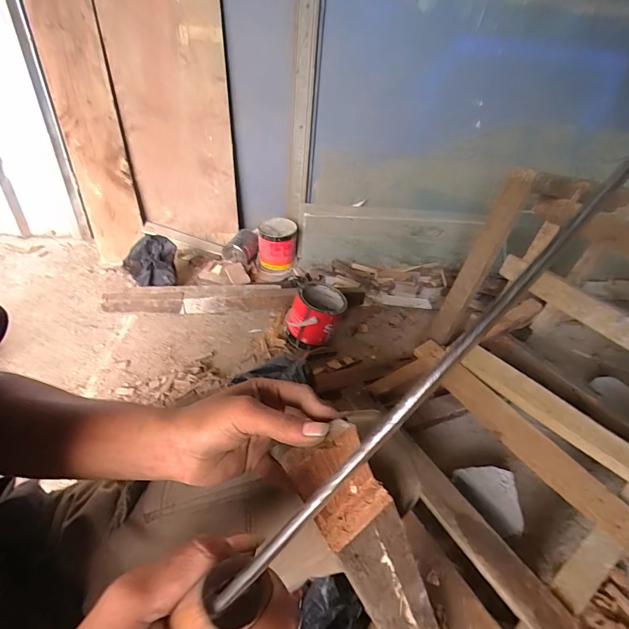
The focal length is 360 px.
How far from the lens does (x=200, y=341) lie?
1.121 m

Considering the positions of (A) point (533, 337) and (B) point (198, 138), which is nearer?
(A) point (533, 337)

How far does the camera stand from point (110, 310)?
3.778 feet

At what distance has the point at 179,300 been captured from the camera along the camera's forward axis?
3.846 feet

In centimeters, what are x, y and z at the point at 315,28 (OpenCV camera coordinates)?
(0.5, -92.9, 117.6)

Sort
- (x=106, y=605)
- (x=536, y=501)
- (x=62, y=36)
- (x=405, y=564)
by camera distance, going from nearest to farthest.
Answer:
(x=106, y=605)
(x=405, y=564)
(x=536, y=501)
(x=62, y=36)

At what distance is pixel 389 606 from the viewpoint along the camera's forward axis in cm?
33.2

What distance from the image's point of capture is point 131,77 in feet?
4.049

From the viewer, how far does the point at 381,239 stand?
149.9cm

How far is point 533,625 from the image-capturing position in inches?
20.96

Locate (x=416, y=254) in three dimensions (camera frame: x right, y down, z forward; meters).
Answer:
(0.424, -0.252, 1.510)

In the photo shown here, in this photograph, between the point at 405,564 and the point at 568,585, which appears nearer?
the point at 405,564

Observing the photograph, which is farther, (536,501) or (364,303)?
(364,303)

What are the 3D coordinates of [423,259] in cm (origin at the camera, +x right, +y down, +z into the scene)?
(45.5, -23.1, 151.7)

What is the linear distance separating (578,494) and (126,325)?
124.0 centimetres

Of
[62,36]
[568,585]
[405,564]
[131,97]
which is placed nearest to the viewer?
[405,564]

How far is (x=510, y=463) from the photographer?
86.2 centimetres

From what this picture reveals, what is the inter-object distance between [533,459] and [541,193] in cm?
57.7

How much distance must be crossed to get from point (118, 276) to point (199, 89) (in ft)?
2.417

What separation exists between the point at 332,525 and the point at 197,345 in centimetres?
90.8

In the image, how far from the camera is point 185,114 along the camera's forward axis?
4.206 feet

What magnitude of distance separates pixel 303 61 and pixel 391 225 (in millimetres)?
659

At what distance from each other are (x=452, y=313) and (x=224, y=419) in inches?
29.79
